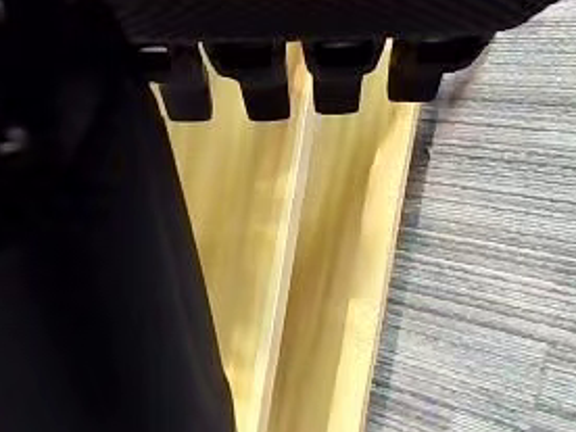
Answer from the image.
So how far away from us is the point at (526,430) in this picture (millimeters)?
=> 590 millimeters
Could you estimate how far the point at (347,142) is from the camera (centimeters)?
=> 55.2 centimeters
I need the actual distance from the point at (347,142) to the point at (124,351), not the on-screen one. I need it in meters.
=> 0.499 meters
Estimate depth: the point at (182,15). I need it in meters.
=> 0.065 meters
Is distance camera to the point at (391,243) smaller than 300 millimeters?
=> no
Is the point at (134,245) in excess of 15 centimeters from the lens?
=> no
